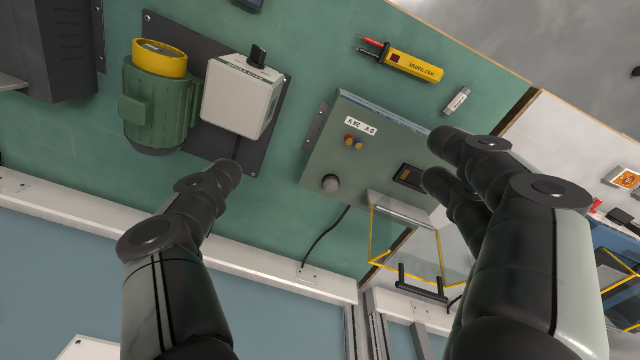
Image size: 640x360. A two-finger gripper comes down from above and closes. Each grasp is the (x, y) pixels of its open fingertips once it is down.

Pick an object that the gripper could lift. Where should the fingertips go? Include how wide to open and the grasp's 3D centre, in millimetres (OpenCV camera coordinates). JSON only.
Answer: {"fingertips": [[391, 72], [403, 44]], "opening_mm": 48, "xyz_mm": [145, -227, 439]}

